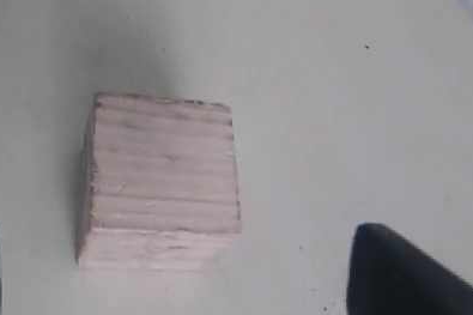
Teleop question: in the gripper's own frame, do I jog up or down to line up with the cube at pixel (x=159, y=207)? down
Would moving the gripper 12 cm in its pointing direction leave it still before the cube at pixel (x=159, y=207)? no
